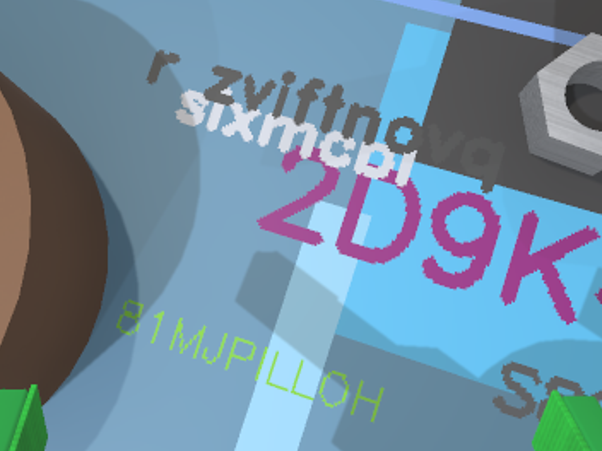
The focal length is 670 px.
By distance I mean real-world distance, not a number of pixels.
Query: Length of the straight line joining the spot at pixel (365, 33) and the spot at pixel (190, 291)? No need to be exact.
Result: 0.08 m.
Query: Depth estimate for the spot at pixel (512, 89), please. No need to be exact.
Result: 0.17 m.
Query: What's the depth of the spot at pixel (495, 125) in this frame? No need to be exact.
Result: 0.17 m.
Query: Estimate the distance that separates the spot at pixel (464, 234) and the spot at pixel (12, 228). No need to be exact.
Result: 0.10 m.
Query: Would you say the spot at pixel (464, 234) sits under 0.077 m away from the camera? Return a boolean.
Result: False
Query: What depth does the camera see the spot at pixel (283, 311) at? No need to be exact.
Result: 0.16 m.
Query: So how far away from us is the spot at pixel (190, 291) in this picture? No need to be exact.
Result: 0.16 m.
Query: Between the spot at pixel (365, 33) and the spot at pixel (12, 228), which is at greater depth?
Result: The spot at pixel (365, 33).
